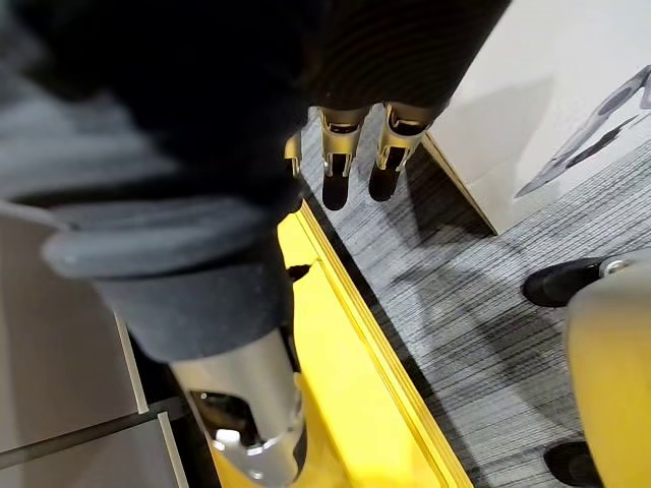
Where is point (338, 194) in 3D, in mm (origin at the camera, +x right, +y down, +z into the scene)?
(14, -39, 191)

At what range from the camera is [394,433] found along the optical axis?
400mm

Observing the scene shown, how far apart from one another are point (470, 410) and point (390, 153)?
54.3 cm

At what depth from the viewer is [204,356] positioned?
2.64 inches

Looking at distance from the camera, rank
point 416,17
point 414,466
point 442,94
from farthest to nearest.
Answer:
point 414,466
point 442,94
point 416,17

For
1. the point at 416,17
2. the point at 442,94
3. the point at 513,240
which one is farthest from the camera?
the point at 513,240

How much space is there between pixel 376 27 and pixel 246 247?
5.1 centimetres

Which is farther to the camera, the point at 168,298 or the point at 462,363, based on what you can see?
the point at 462,363

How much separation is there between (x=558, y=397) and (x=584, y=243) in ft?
0.764

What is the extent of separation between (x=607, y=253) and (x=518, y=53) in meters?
0.459

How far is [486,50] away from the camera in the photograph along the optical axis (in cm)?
12.1

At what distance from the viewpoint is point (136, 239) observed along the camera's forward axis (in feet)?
0.174

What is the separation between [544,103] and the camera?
0.172m

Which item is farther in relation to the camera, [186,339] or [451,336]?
[451,336]

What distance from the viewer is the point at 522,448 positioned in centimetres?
47.9

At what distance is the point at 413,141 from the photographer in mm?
132

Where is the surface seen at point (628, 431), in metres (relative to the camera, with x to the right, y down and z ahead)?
(0.173, 0.097, 0.164)

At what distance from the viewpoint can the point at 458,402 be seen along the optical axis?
0.534 m

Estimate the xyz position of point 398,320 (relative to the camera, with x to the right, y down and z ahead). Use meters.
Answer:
(0.161, 0.125, 0.594)

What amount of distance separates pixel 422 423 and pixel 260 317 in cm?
42.1

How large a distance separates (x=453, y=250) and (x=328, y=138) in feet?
1.500

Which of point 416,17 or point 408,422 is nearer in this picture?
point 416,17

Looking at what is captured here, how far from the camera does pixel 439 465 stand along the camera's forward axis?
38.5 centimetres
